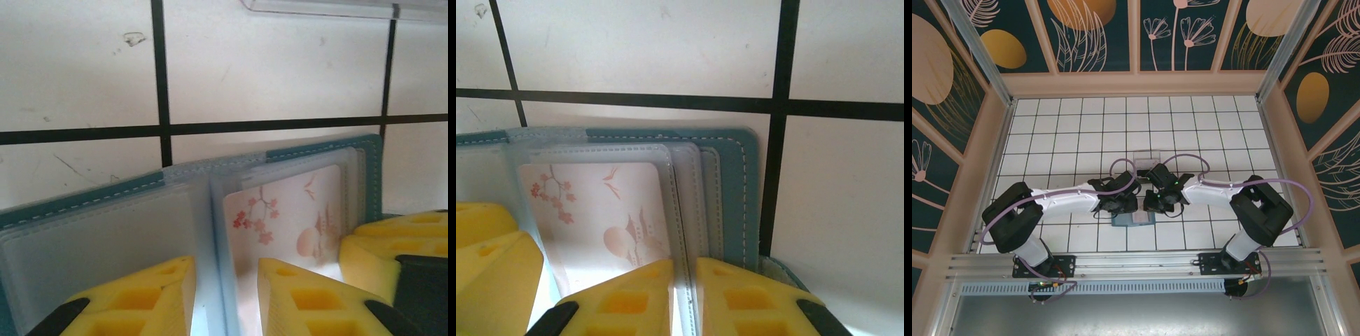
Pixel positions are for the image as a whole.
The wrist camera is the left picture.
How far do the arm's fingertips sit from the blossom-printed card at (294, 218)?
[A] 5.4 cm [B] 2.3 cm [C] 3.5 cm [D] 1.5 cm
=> [C] 3.5 cm
